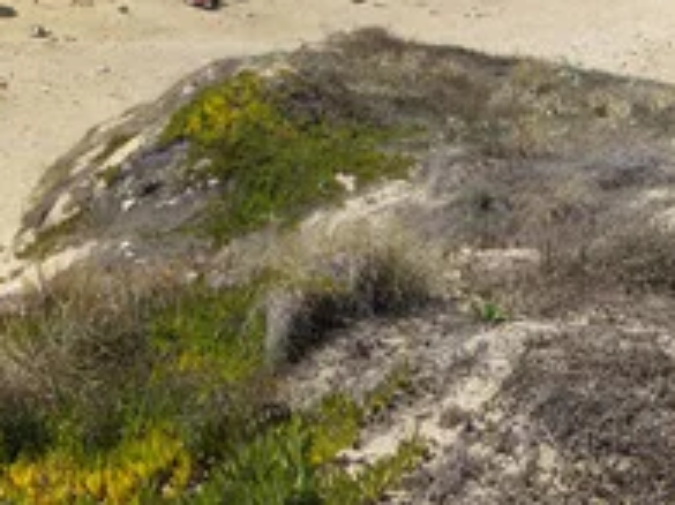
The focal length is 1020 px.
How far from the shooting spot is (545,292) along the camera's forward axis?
5932mm

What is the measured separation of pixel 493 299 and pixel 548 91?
790 centimetres

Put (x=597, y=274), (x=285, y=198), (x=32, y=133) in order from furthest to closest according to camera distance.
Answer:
(x=32, y=133), (x=285, y=198), (x=597, y=274)

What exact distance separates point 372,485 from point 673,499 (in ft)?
3.58

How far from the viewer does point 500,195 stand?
8.30 m

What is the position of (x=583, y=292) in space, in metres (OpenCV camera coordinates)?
(1.32, 0.20, 5.90)

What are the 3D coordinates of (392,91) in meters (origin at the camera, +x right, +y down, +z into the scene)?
(0.65, -1.99, 12.68)

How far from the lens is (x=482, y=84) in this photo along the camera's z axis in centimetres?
1387

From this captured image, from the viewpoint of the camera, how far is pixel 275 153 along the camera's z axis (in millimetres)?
10270

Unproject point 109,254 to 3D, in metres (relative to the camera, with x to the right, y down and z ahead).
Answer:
(-2.04, 0.02, 8.96)

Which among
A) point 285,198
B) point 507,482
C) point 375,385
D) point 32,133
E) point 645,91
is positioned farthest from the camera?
point 32,133

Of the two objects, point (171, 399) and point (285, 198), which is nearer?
point (171, 399)

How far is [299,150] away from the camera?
10.3 m

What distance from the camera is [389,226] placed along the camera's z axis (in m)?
7.56

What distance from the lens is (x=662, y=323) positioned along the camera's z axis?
5286 mm

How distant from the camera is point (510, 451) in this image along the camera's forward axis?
14.5ft

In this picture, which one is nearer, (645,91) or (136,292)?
(136,292)

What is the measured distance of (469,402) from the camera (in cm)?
478

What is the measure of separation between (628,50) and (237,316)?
20.7m

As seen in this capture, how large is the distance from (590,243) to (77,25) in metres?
22.3

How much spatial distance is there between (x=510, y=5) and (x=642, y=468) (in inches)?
1219

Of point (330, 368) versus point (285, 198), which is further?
point (285, 198)

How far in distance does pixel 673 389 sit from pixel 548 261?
6.32 feet
